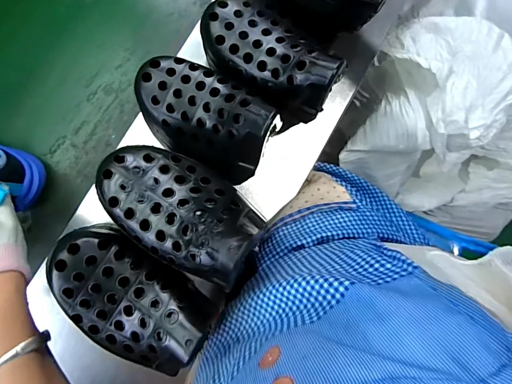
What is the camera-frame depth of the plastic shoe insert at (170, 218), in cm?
26.1
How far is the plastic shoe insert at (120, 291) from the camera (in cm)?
26.4
